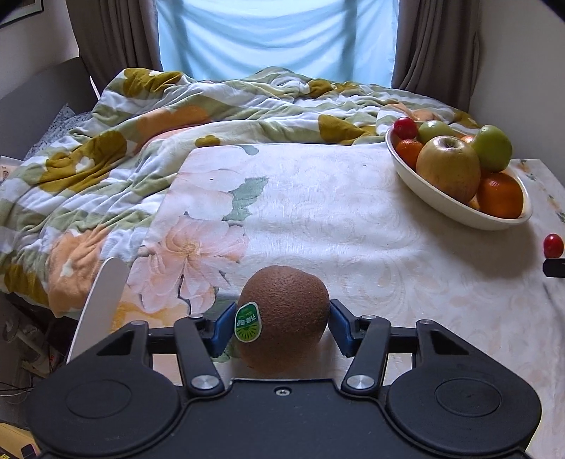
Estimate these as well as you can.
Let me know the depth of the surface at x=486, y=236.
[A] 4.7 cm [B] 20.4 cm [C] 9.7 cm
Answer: B
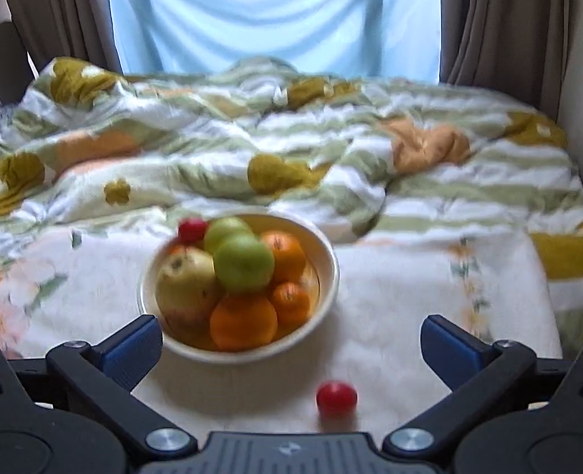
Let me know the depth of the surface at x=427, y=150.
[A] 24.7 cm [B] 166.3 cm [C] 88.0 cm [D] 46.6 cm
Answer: C
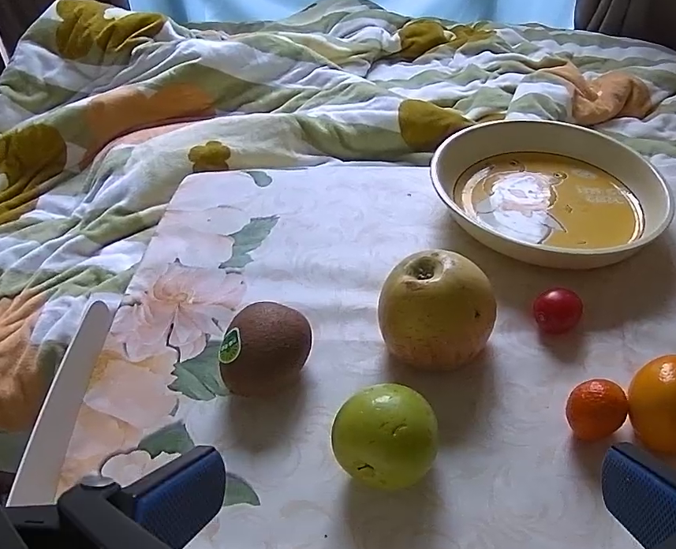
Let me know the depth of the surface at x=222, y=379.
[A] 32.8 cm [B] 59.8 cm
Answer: A
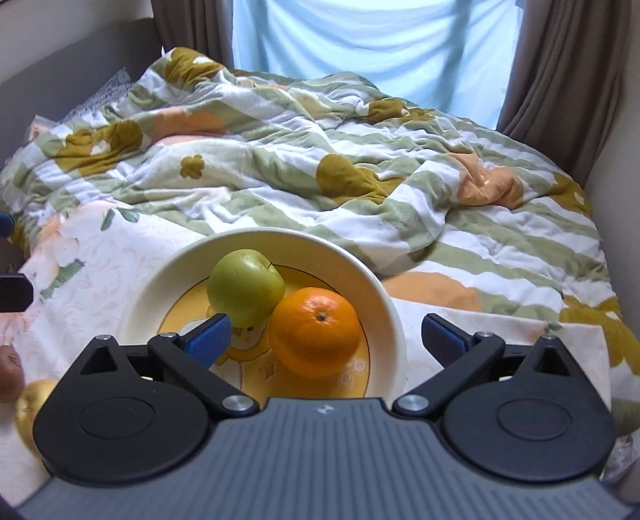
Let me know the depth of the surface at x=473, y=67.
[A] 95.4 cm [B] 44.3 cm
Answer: A
